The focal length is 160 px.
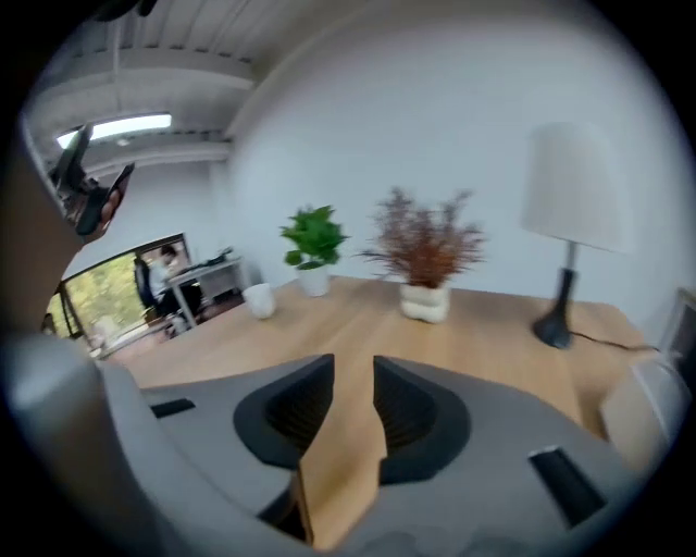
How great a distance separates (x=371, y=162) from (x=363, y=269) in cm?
73.6

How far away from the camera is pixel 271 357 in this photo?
0.288 m

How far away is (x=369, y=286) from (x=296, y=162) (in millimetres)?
1354

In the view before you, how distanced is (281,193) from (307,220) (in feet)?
4.425

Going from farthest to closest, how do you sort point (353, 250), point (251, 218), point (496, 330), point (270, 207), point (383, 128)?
point (251, 218), point (270, 207), point (353, 250), point (383, 128), point (496, 330)

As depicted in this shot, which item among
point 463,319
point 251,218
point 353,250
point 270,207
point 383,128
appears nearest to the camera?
point 463,319

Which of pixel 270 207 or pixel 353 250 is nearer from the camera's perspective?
pixel 353 250

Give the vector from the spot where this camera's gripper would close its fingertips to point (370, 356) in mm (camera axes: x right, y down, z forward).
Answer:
(45, 87, 165)

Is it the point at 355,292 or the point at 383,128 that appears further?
the point at 383,128

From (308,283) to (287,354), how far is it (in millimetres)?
249

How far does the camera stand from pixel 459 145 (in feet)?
1.929

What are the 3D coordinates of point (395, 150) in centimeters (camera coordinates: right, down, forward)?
(26.7, -72.3, 78.7)

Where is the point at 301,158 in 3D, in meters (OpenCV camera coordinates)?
(-0.399, -1.008, 1.191)

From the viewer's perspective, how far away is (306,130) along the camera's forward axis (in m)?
1.058

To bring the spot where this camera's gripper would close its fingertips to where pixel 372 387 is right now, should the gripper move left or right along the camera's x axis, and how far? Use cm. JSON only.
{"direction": "right", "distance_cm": 4.1}

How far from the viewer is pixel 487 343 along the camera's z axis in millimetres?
237

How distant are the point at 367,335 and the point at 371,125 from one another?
3.787 feet

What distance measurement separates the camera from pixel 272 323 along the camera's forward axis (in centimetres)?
40.5

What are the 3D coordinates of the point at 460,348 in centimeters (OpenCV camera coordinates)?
(19.8, 12.8, 24.5)

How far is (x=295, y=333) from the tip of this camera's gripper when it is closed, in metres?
0.287

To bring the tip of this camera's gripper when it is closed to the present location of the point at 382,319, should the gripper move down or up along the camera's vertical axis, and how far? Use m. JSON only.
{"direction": "down", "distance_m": 0.046}

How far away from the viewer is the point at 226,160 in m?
2.021

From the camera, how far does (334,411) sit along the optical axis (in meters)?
0.181

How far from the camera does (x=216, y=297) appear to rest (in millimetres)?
2669

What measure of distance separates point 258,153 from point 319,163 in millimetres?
1065

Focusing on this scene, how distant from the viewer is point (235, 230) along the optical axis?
2.473m

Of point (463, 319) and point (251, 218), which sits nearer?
point (463, 319)
